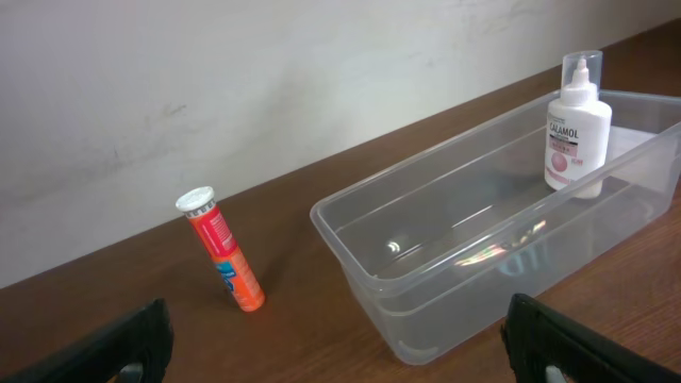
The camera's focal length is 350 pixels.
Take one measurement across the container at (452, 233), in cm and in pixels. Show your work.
Physical size ≈ 15.2 cm
Opposite edges: (478, 127), (562, 277)
Size in the image = √((562 − 478)² + (277 − 127)²) = 172 px
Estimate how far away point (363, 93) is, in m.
0.620
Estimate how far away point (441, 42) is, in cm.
62.9
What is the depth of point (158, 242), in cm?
54.5
